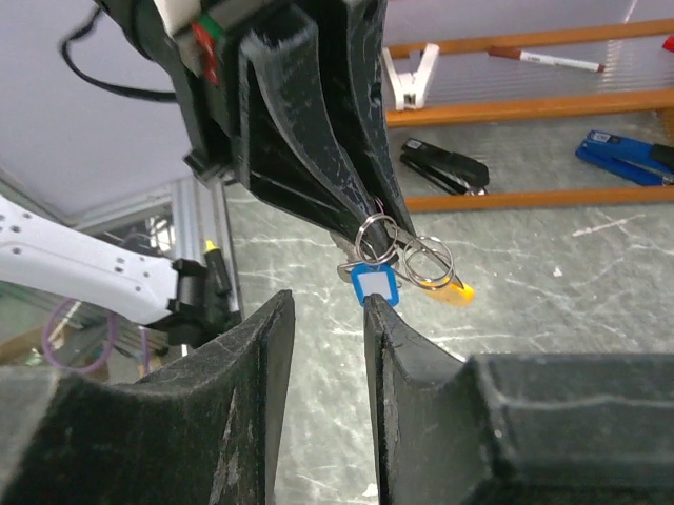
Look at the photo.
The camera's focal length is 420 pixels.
the yellow-tagged key located at <457, 294> lateral side ... right
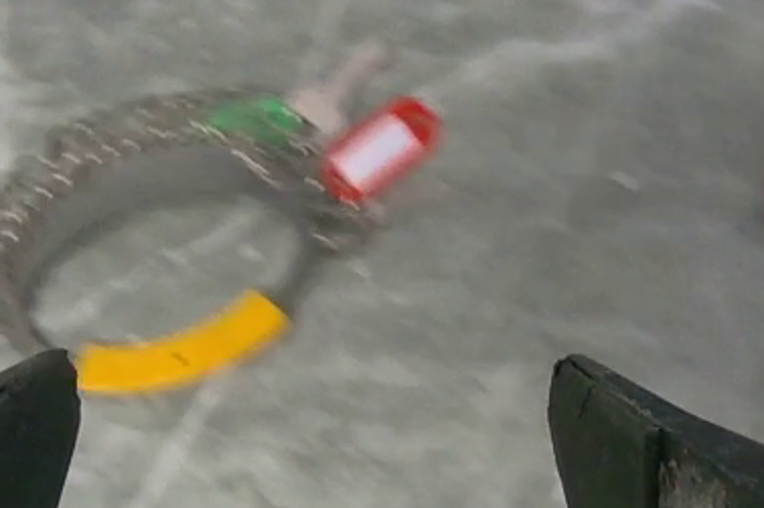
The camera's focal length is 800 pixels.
the red tag lateral side ... right
